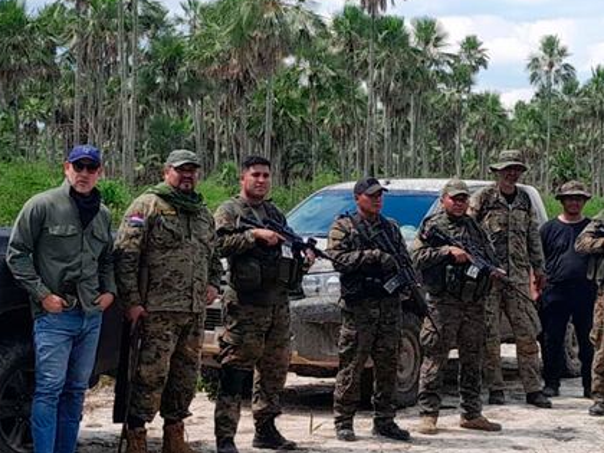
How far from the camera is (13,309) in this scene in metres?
6.11

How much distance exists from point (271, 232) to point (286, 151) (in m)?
56.8

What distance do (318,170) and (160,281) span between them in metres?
58.0

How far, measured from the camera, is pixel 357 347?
728 cm

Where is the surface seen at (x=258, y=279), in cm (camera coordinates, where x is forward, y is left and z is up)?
(670, 27, -33)

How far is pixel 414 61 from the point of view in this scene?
54.0 m

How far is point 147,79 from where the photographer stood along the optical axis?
5345 centimetres

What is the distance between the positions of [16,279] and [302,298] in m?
2.73

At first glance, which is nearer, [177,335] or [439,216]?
[177,335]

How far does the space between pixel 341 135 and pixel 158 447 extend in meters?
58.0

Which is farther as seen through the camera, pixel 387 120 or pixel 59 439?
pixel 387 120

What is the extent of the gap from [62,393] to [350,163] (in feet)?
208

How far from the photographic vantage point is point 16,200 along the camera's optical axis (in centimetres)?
2132

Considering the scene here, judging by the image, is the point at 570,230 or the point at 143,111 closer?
the point at 570,230

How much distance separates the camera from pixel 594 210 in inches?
1772

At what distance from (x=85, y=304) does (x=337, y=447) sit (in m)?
2.21

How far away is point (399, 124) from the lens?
64.2 meters

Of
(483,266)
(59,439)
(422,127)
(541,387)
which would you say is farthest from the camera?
(422,127)

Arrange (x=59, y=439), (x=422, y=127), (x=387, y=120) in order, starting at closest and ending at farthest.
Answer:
(x=59, y=439) → (x=387, y=120) → (x=422, y=127)

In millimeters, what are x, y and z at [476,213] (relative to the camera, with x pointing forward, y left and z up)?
(8862, -1452, 109)

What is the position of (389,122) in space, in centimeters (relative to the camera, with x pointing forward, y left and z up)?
(5521, -448, 533)

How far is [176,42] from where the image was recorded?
52237 mm

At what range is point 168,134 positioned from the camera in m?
55.0
